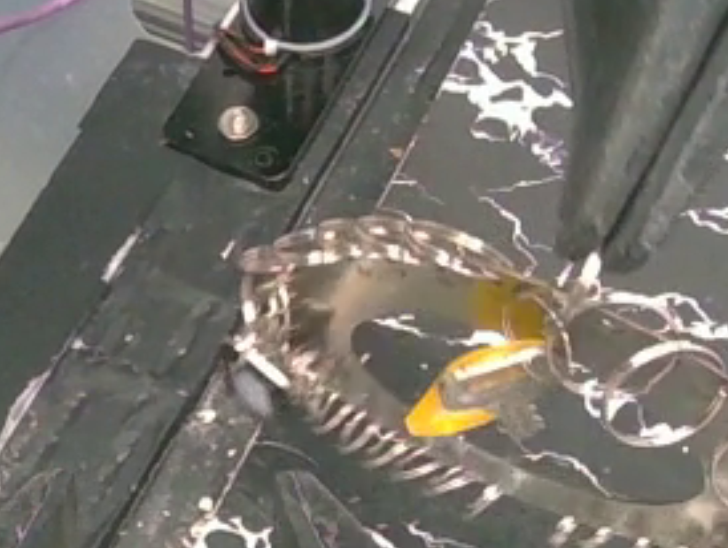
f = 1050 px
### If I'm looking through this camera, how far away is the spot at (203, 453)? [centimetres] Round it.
~45 centimetres

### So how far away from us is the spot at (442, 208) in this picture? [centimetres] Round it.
~51 centimetres

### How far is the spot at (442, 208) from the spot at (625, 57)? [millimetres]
~322 millimetres

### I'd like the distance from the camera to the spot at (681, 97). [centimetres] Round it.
~17 centimetres

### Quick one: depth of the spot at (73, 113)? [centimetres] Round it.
~53 centimetres

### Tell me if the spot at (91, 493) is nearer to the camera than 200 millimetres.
no

